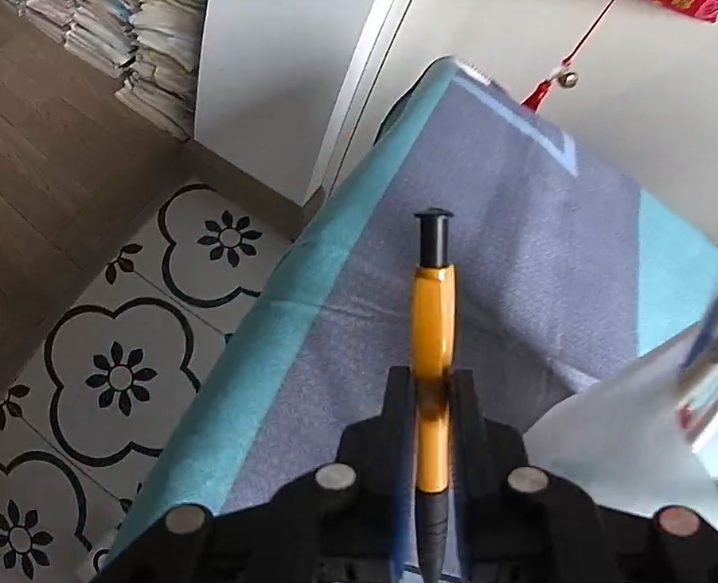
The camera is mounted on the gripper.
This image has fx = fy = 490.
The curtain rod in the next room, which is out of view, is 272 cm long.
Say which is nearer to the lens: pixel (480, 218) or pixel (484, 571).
Pixel (484, 571)
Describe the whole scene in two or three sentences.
A black gripper is holding an orange pen with black ends over a cloth in purple-gray and teal, with a whitish, translucent container at the right. To the left is a floor with black and white flower-patterned tiles next to brown wood-look flooring, and stacks of papers or similar items sit in the top left corner. A red tassel with a small bell hangs against a pale surface at the top.
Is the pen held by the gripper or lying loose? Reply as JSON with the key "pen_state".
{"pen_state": "held by the gripper"}
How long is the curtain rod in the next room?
272 cm
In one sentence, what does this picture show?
A black gripper holds an orange and black pen above a surface covered with a purple-gray and teal cloth.
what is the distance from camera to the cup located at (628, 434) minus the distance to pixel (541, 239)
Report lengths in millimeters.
-134 millimeters
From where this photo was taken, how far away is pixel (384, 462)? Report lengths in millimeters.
93 millimeters
